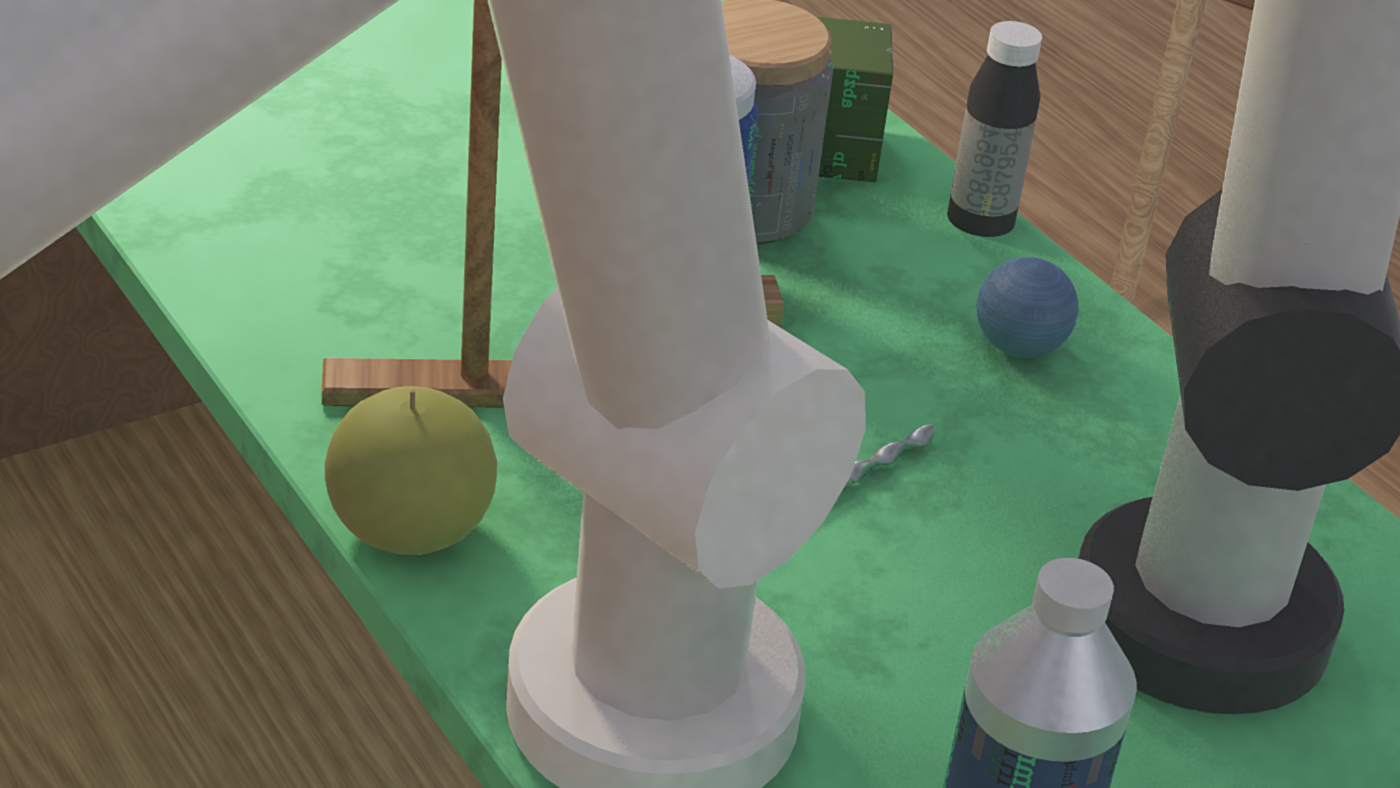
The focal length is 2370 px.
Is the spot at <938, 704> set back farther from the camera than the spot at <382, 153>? No
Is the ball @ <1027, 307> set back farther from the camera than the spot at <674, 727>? Yes
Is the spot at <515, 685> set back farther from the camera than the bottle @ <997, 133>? No
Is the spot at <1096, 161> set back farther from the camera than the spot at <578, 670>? Yes
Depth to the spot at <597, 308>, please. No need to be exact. Maybe 35 in.
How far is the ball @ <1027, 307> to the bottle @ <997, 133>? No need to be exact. About 6 in, straight-line.
